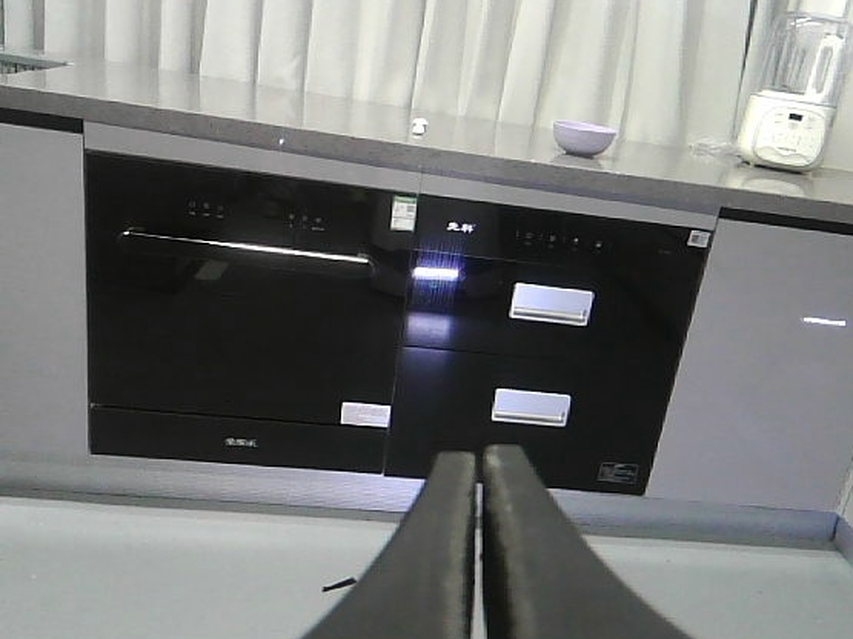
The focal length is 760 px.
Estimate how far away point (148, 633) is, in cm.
127.3
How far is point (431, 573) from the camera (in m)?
0.082
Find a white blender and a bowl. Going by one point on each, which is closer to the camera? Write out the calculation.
White blender: at (790, 111), depth ≈ 180.1 cm
Bowl: at (581, 140), depth ≈ 153.3 cm
Compare the depths: 153.3 < 180.1
Answer: bowl
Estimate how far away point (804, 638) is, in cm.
151.4
